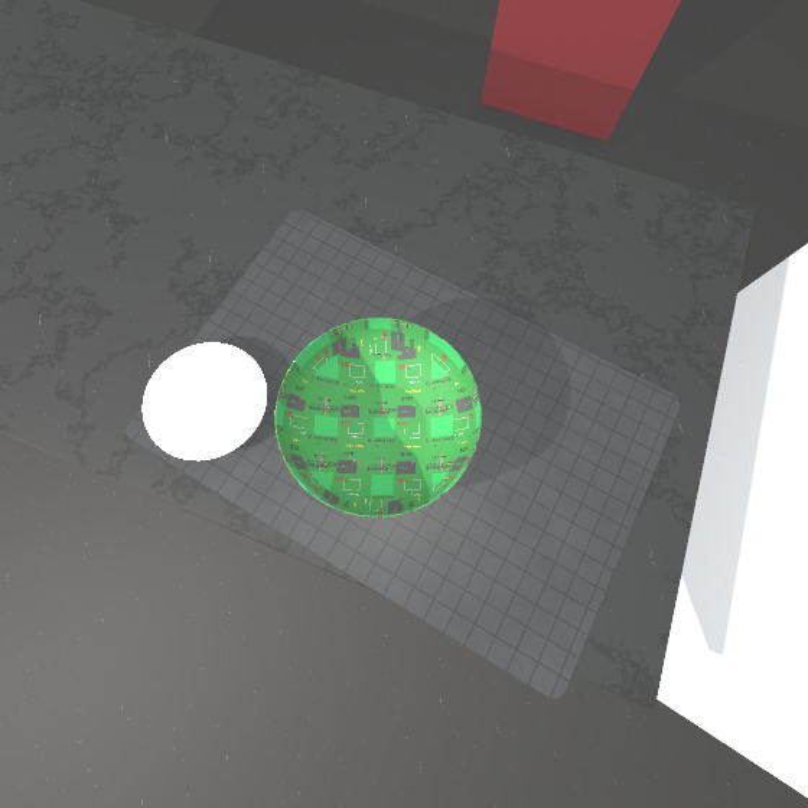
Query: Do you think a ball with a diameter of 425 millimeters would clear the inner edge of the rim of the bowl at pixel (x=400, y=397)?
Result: No.
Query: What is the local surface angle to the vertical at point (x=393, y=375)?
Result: 62°.
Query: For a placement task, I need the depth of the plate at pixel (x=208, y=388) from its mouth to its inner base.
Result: 16 millimeters.
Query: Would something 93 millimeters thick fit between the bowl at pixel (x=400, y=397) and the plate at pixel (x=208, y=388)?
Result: No.
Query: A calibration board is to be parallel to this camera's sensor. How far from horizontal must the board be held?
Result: 16°.
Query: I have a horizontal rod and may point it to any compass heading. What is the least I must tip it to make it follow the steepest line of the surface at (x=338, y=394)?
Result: 28°.
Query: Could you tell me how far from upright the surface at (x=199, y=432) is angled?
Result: 89°.
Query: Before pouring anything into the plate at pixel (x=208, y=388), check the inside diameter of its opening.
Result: 150 millimeters.
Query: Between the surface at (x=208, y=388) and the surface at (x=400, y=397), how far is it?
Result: 249 millimeters.
